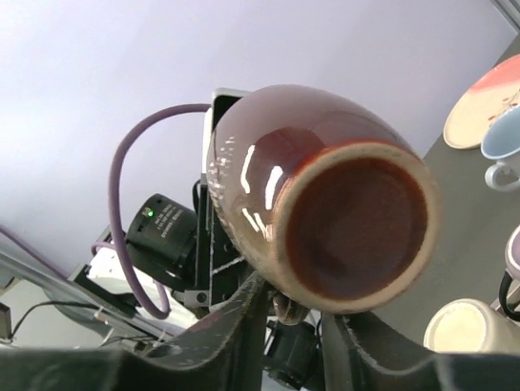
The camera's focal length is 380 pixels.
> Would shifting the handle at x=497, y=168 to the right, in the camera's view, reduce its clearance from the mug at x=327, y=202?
No
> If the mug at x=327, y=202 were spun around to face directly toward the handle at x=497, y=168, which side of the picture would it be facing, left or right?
Right
